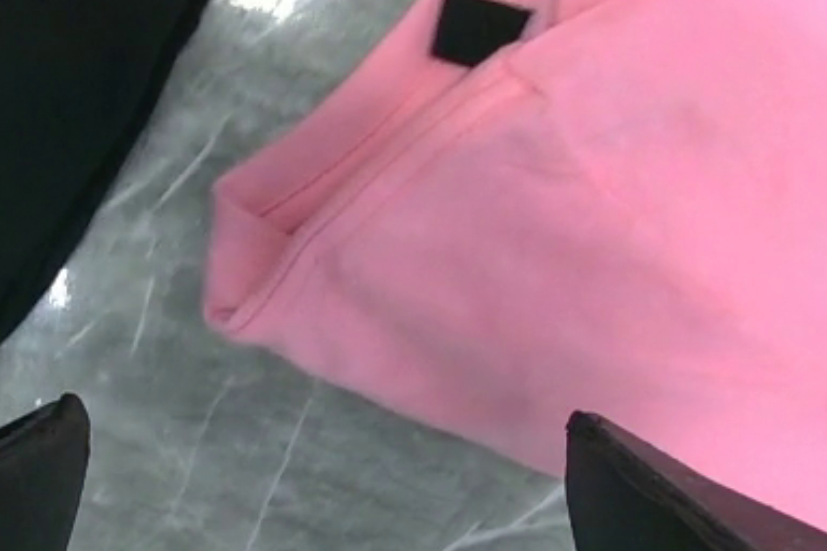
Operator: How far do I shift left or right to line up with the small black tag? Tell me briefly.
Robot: 0.032 m to the right, more or less.
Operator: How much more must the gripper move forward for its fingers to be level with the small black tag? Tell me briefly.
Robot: The small black tag: 0.095 m.
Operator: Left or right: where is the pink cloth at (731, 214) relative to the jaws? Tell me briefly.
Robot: Hmm, right.
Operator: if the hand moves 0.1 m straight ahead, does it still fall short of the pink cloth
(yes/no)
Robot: no
